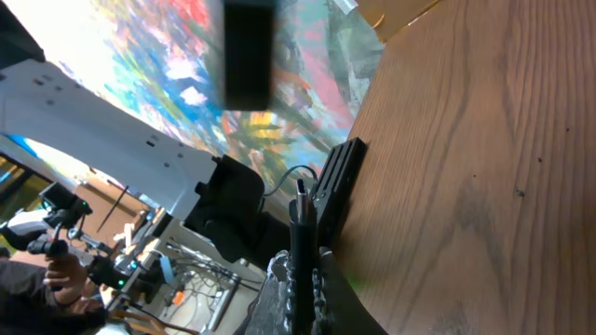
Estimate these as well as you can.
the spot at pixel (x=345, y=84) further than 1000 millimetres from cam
No
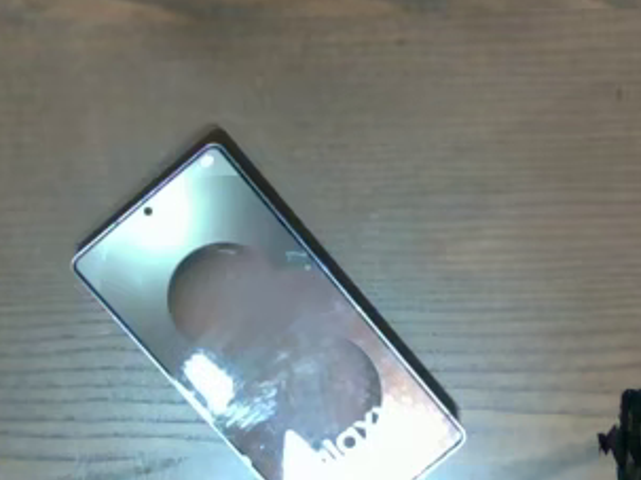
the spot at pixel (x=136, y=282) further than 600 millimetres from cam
No
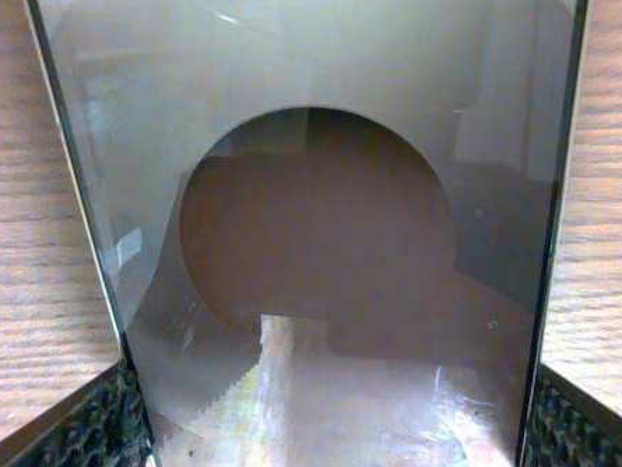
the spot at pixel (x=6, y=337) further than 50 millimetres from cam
Yes
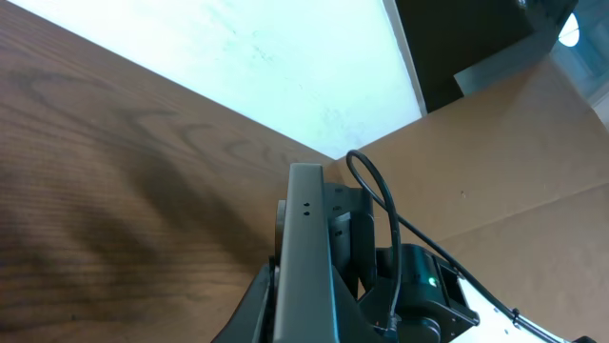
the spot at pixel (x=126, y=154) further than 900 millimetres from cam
No
